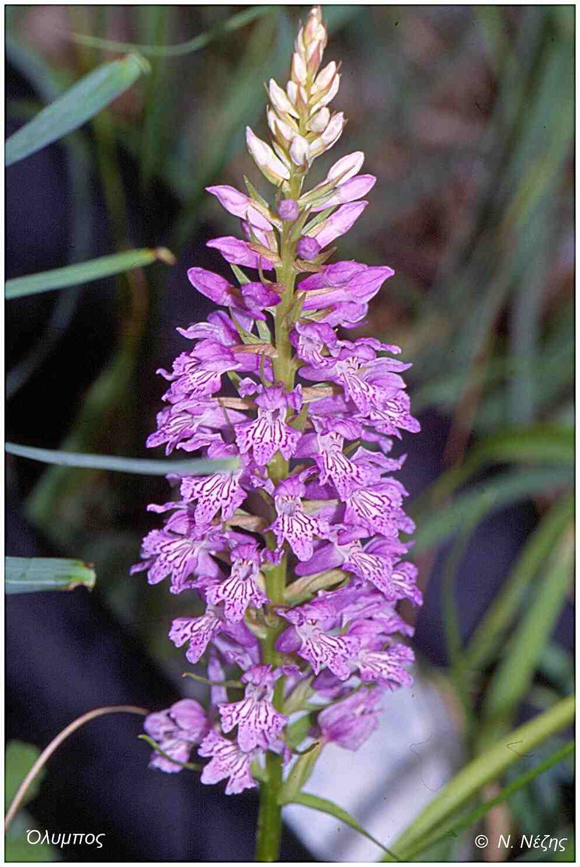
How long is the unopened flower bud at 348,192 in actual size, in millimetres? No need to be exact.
11
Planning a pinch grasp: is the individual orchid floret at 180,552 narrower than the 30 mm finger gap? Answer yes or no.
Yes.
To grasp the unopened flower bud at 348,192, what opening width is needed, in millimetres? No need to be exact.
3
